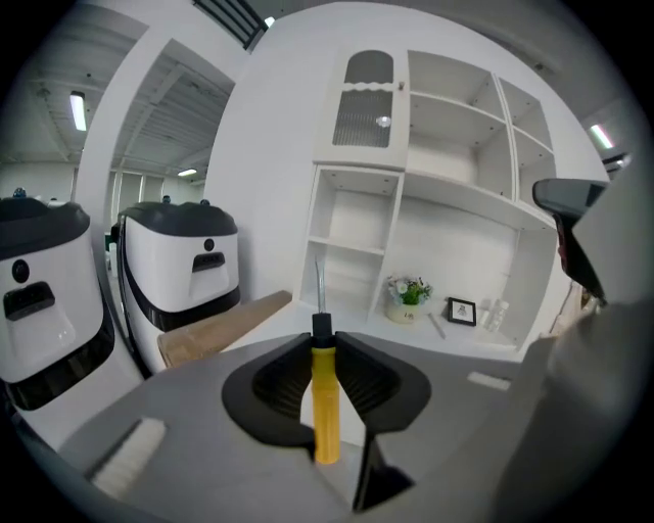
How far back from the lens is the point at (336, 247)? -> 74.4 cm.
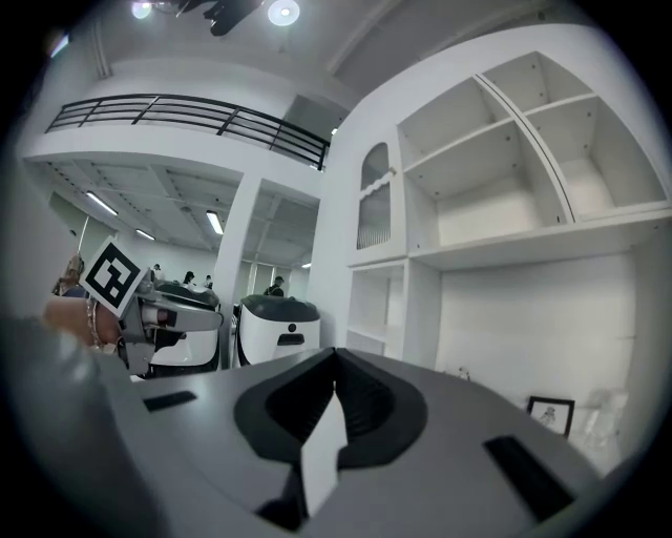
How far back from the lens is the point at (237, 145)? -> 141.9 cm.
